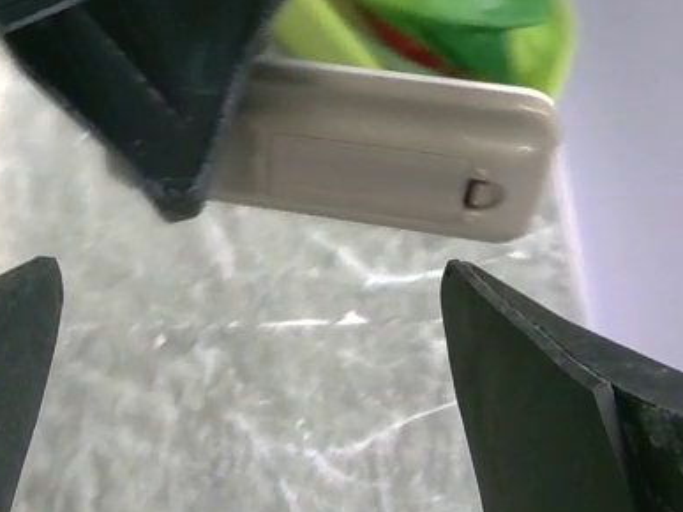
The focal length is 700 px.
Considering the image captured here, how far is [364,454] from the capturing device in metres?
0.536

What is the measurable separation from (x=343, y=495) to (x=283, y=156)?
379 millimetres

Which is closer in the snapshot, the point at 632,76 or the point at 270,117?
the point at 270,117

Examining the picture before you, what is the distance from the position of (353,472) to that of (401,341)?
110 mm

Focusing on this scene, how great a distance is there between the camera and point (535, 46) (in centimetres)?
60.1

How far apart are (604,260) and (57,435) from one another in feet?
1.852

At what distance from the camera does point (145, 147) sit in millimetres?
185

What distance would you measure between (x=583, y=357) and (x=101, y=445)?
37.7cm

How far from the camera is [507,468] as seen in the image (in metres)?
0.113

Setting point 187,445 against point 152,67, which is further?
point 187,445

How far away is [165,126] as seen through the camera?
17.9 cm

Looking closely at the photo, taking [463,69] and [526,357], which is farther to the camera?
[463,69]

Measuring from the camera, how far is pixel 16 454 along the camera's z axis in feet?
0.409

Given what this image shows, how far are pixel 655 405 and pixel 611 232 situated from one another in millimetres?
705

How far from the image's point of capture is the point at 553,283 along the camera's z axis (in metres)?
0.715

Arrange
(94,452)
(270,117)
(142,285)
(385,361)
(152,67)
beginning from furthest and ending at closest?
(385,361)
(142,285)
(94,452)
(270,117)
(152,67)

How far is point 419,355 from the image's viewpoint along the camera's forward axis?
23.12 inches

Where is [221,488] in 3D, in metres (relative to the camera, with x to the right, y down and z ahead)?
(-0.079, 0.150, 0.459)

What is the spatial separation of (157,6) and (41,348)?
3.19 inches

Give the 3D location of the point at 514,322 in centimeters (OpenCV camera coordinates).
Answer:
(2.6, 1.0, 10.9)

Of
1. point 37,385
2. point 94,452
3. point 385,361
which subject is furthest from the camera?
point 385,361

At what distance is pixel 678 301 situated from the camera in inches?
26.97

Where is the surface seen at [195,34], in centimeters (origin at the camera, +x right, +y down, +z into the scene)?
(-3.5, -5.3, 15.9)
